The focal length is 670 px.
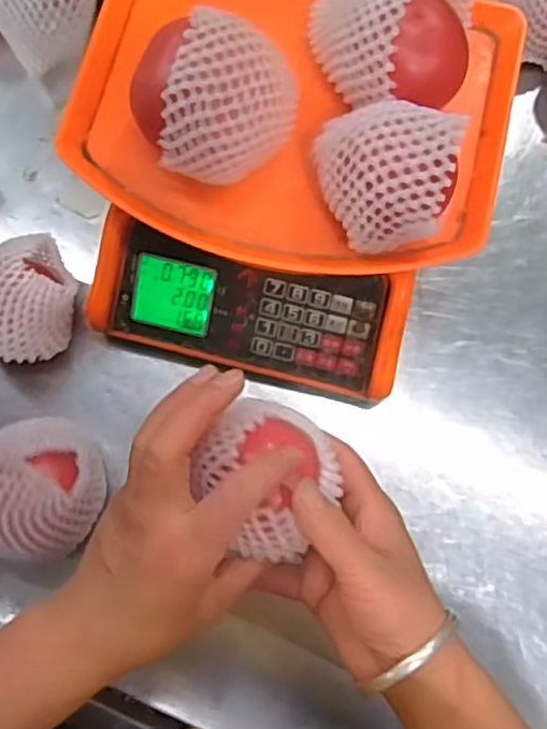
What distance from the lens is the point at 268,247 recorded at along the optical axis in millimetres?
431

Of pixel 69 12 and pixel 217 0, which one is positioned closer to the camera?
pixel 217 0

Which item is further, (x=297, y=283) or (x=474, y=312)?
(x=474, y=312)

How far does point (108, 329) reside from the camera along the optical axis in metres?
0.503

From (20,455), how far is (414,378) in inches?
11.83

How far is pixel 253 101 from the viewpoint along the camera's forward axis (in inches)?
15.13

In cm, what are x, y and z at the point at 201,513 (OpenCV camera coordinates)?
(-3.4, 6.9, 31.6)

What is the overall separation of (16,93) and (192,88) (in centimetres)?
28.8

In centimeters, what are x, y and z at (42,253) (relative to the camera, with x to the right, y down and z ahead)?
(-16.7, -8.1, 47.9)

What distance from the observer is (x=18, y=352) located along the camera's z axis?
0.478 metres

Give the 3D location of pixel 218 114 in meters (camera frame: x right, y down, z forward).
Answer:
(-0.032, -0.144, 0.378)

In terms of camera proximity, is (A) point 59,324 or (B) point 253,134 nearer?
(B) point 253,134

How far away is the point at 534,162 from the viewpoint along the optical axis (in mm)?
568

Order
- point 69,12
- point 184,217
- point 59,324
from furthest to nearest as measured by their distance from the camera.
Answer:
point 69,12
point 59,324
point 184,217

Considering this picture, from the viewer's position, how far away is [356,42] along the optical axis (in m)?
0.391

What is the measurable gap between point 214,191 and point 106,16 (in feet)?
0.478

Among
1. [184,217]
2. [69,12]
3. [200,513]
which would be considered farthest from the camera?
[69,12]

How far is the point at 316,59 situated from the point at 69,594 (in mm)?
357

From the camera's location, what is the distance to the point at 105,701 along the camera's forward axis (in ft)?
1.583

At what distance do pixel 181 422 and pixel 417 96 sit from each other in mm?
245

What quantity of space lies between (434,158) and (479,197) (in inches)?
3.39

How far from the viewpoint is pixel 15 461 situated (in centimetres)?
44.2

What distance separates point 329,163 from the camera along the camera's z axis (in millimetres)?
396
